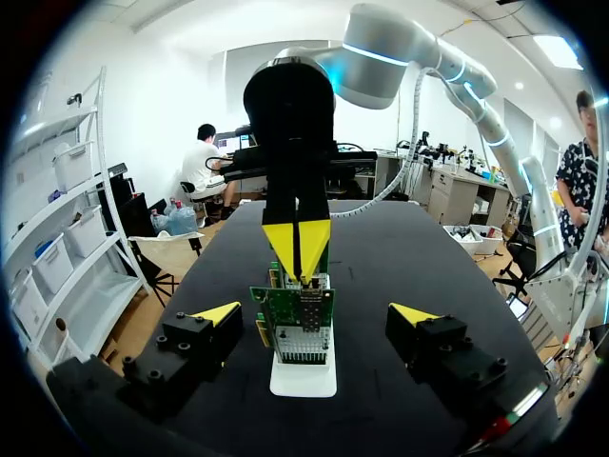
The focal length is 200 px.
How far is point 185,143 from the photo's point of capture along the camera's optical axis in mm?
2227

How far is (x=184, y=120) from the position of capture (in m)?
2.075

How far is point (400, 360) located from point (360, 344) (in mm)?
64

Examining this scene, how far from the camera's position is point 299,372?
204 mm

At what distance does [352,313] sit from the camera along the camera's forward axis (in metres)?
0.298

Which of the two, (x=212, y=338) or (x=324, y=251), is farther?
(x=324, y=251)

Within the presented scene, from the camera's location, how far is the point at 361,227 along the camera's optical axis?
553 millimetres

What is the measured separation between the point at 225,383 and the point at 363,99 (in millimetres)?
430

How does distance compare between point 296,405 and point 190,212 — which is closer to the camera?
point 296,405

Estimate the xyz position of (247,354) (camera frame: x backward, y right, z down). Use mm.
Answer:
(-228, -91, 168)

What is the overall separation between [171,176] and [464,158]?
13.548 ft

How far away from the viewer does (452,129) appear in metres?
2.349

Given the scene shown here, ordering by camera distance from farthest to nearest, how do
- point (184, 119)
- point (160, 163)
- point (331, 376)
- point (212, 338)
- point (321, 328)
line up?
1. point (184, 119)
2. point (160, 163)
3. point (331, 376)
4. point (321, 328)
5. point (212, 338)

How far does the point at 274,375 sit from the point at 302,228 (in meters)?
0.197

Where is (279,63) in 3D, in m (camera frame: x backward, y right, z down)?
(-0.102, -0.024, -0.119)

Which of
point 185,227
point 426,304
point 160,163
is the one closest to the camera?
point 426,304

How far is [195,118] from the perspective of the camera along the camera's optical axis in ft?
7.570

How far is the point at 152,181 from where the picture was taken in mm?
1749

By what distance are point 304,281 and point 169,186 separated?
2.769 m

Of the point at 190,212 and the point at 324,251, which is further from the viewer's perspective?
the point at 190,212

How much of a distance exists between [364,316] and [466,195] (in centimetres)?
201.2

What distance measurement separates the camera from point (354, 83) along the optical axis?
21.5 centimetres

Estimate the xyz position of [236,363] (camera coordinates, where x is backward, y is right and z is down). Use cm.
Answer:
(-21.3, -10.4, 17.5)
